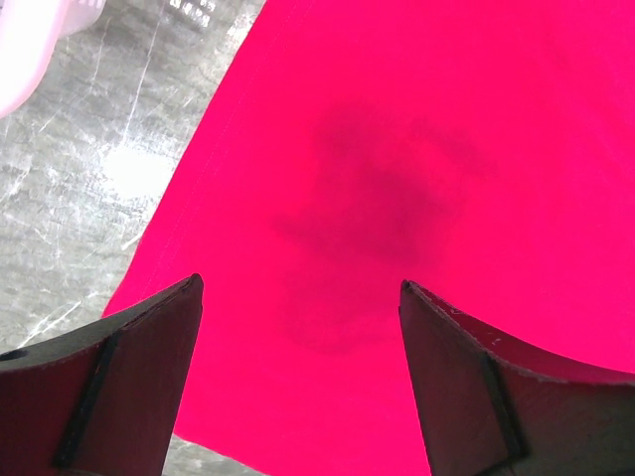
Along the viewing direction, how far away is point x=527, y=99? Tell me briefly.
Approximately 21.9 centimetres.
Who's closer to the camera, point x=439, y=405 or point x=19, y=191? Answer in a sentence.
Point x=439, y=405 is closest.
Work out whether point x=27, y=382 or point x=631, y=292 is the more distant one. Answer in a sentence.
It's point x=631, y=292.
Depth estimate for point x=430, y=274, please. Tell me briefly.
Depth: 25.3 centimetres.
Tell me the distance between the camera and point x=458, y=22. Tell me briefly.
20.3 centimetres from the camera.
How far is point x=458, y=22 located from point x=19, y=191? Tell me briefly.
Roughly 25.9 centimetres.
